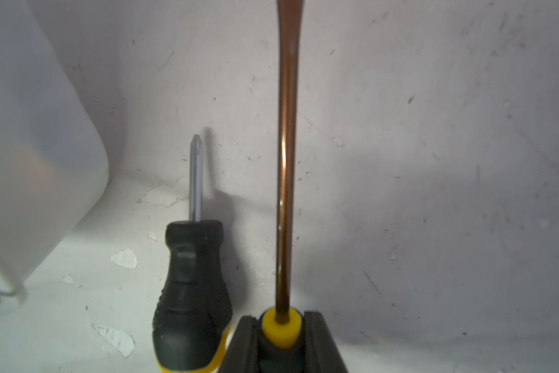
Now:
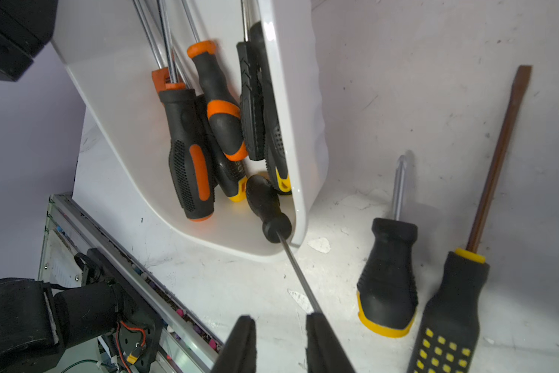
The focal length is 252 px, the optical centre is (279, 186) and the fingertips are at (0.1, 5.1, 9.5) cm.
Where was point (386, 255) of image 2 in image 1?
[181, 273]
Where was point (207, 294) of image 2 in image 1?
out of view
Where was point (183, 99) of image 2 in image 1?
out of view
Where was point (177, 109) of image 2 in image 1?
out of view
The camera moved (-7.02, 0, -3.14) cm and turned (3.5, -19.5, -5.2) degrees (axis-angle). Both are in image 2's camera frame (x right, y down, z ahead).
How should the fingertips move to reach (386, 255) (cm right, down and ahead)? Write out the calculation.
Same point in image 1: (181, 273)
Lens distortion: small
With the camera's turn undone = (181, 273) rotated by (-3.5, 19.5, 5.2) degrees = (263, 279)
Parallax in x = 263 - 386 = -123 px
Pixels from centre = 263 - 279 = -16 px
Depth = (focal length · move right - pixels from centre · move ahead) / parallax = (252 · (-7.02) - (-16) · (-3.14)) / (-123) = (-1769.04 - 50.24) / (-123) = -1819.28 / (-123) = 14.8 cm
Right of the camera ≈ 6.3 cm
Down from the camera ≈ 3.8 cm
From the fingertips = (right, down, depth) - fingertips = (6.3, 3.8, 14.8) - (0.1, 5.1, 9.5) = (6.2, -1.3, 5.3) cm
Between the fingers? no
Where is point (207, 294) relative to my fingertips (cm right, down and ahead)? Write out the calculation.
Same point in image 1: out of view, so can't triangulate
Depth by eye ≈ 25.9 cm
Right of the camera ≈ -7.4 cm
Down from the camera ≈ 10.4 cm
From the fingertips = (right, down, depth) - fingertips = (-7.4, 10.4, 25.9) - (0.1, 5.1, 9.5) = (-7.5, 5.3, 16.4) cm
Between the fingers? no
